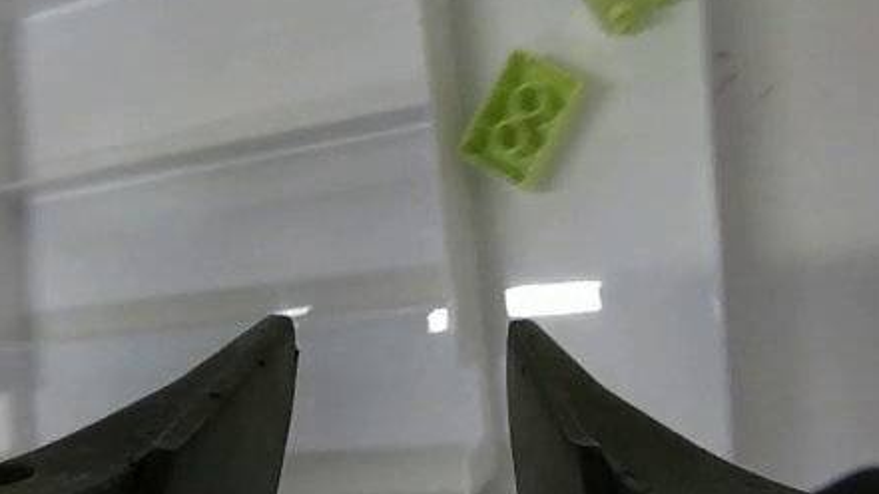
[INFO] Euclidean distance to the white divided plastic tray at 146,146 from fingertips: 28.7 centimetres.
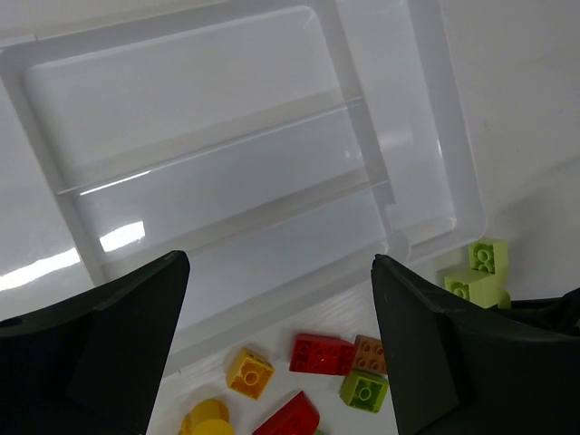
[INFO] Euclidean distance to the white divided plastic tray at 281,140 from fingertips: 20.6 centimetres.
